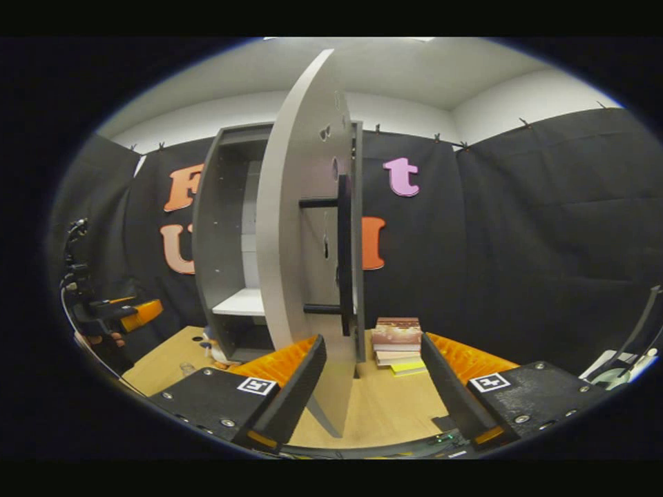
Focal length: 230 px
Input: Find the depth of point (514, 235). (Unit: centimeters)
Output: 81.1 centimeters
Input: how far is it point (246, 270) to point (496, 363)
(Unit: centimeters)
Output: 90.9 centimeters
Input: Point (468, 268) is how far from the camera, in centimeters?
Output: 113.3 centimeters
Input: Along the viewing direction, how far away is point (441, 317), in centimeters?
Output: 110.0 centimeters
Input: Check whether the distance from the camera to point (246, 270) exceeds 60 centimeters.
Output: yes
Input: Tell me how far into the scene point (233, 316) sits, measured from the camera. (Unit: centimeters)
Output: 70.6 centimeters
